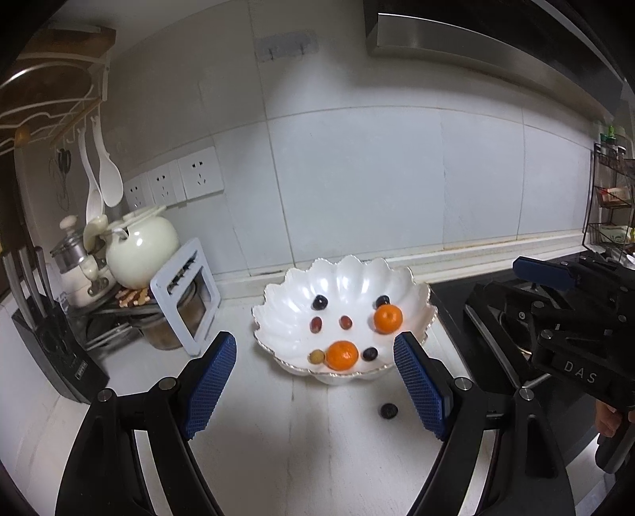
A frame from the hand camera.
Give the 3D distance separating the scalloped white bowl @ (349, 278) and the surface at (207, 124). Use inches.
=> 16.4
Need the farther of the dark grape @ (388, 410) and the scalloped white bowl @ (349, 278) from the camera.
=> scalloped white bowl
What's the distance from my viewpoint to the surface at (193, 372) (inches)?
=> 3.3
